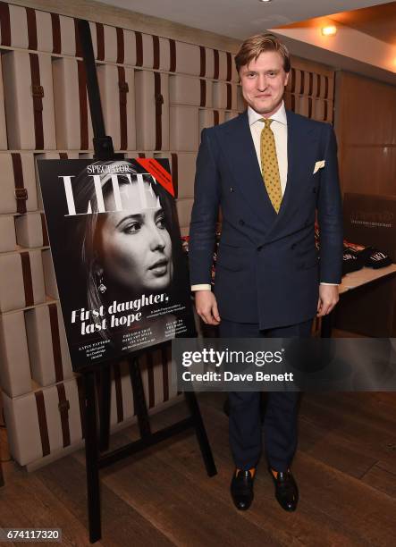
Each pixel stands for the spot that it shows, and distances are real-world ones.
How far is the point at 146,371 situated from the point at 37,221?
1.03 m

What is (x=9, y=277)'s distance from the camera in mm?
2115

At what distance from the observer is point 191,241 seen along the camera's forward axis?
1.92 metres

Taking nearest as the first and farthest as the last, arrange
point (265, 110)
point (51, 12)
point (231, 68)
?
1. point (265, 110)
2. point (51, 12)
3. point (231, 68)

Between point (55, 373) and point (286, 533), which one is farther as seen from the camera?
point (55, 373)

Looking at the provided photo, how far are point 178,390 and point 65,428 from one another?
729 mm

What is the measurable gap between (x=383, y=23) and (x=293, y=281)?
2.62 m

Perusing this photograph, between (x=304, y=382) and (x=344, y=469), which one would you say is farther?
(x=304, y=382)

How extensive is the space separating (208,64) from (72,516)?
2.32 m

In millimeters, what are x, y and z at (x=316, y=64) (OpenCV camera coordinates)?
(862, -1514, 3635)

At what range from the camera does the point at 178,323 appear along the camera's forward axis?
2.08m

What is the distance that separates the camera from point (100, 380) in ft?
8.05

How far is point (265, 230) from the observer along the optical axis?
5.93 ft

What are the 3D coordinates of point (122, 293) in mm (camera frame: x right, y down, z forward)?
(-290, 78, 1934)

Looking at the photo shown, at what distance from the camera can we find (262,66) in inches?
67.5

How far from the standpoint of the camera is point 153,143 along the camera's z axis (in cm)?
257

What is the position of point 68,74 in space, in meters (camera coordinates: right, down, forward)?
(-0.56, -0.86, 2.16)

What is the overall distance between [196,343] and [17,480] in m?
1.18

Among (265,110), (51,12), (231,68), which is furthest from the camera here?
(231,68)

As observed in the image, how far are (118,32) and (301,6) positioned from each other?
0.87 m

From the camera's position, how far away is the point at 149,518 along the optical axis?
199 centimetres

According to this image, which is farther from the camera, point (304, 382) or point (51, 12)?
point (304, 382)

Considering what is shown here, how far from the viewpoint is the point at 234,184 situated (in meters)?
1.82
